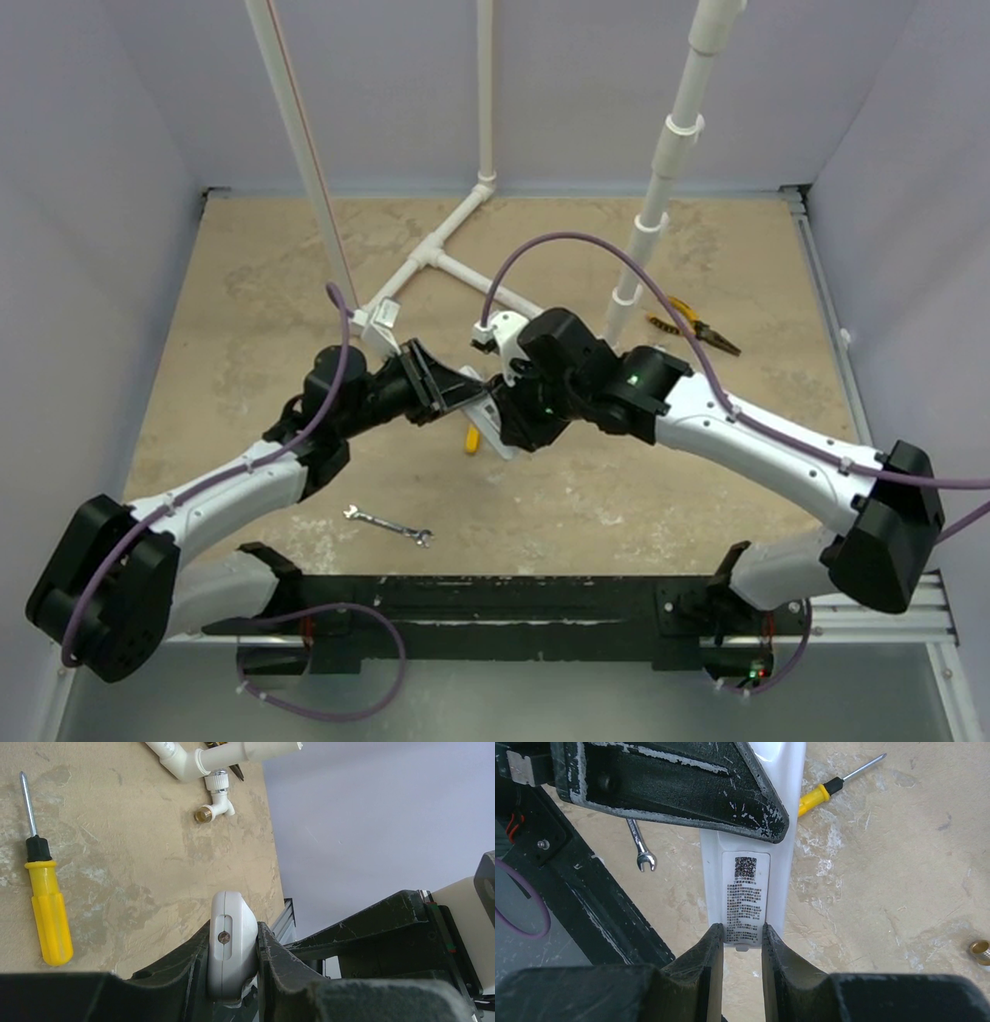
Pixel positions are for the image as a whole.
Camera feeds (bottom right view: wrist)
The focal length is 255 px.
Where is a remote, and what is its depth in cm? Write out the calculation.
Location: (745, 894)
Edges: (700, 837), (793, 848)
Span in the image = √((793 − 700)² + (848 − 837)²) = 94 px
True span ≈ 4.9 cm
Depth = focal length × true span / span in the image = 255 × 4.9 / 94 = 13.3 cm
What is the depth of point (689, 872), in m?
0.307
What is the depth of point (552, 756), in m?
0.080
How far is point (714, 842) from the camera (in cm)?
13.1
